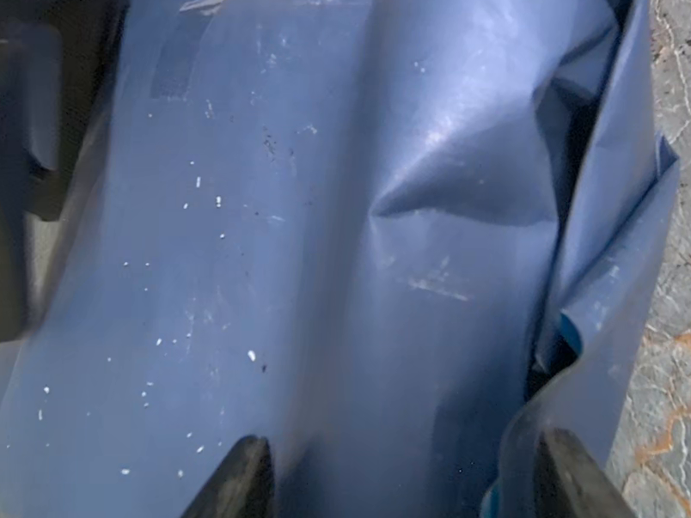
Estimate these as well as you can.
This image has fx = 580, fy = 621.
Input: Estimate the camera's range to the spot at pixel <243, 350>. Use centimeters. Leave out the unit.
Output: 11.4
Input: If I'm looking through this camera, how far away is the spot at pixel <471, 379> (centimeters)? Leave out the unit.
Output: 8.6
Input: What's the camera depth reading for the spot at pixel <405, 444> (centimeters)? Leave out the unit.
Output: 8.7
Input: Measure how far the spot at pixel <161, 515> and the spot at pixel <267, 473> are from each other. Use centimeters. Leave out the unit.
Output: 3.6
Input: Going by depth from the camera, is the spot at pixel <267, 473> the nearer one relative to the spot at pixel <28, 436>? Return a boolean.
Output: true
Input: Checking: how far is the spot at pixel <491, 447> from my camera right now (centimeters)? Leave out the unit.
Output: 8.9
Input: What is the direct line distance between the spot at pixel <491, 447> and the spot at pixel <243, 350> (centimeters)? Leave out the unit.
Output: 4.9
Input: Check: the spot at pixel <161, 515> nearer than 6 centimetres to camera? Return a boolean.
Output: false
